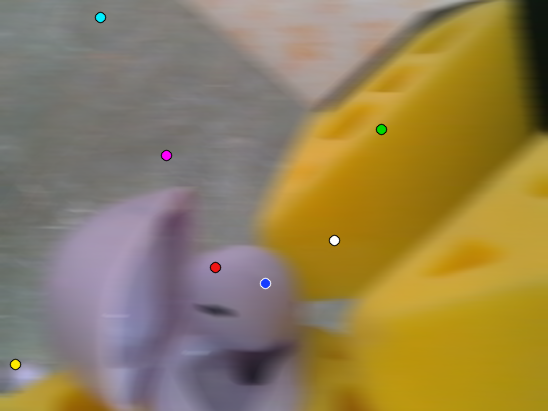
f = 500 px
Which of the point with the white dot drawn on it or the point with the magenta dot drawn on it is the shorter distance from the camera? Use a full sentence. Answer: Comparing the point with the white dot drawn on it and the point with the magenta dot drawn on it, the smaller distance from the camera belongs to the point with the white dot drawn on it.
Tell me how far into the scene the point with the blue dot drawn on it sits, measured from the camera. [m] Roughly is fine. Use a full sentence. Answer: The image puts the point with the blue dot drawn on it at a depth of 0.07 m.
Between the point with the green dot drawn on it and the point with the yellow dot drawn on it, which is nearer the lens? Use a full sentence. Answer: Of the two, the point with the yellow dot drawn on it and the point with the green dot drawn on it, the one nearest the camera is the point with the green dot drawn on it.
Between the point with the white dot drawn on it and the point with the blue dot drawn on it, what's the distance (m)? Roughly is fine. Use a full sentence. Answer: The direct distance between the point with the white dot drawn on it and the point with the blue dot drawn on it works out to 0.02 m.
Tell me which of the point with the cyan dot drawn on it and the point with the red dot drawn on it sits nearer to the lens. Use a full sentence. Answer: Of the point with the cyan dot drawn on it and the point with the red dot drawn on it, the one in front from the camera's view is the point with the red dot drawn on it.
